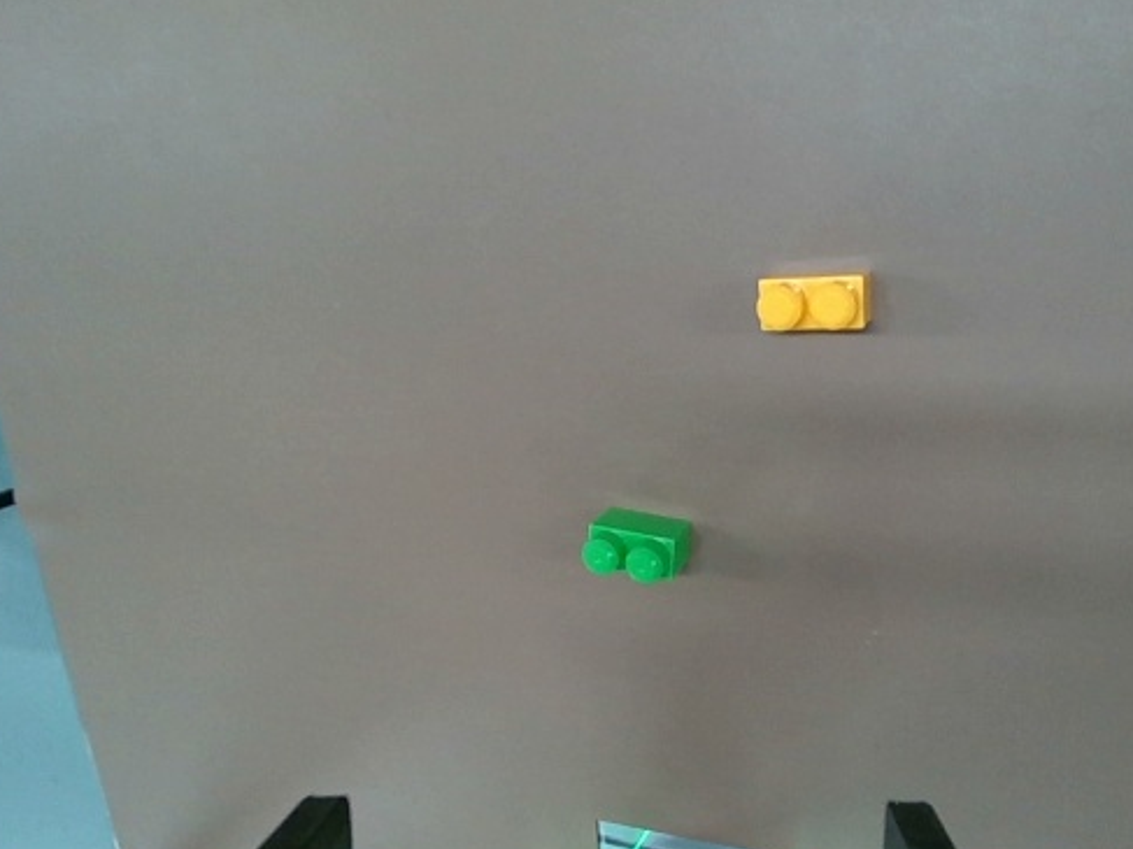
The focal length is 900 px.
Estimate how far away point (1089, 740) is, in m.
0.600
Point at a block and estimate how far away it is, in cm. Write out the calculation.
Pixel: (650, 545)
Edges: (590, 536), (688, 556)
Size in pixels = sqrt((688 - 590)**2 + (556 - 536)**2) = 100 px
Real size ~ 6.8 cm
Depth = focal length * real size / size in pixels = 900 * 6.8 / 100 = 61.2 cm
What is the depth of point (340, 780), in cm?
83.6
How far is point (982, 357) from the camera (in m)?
0.546
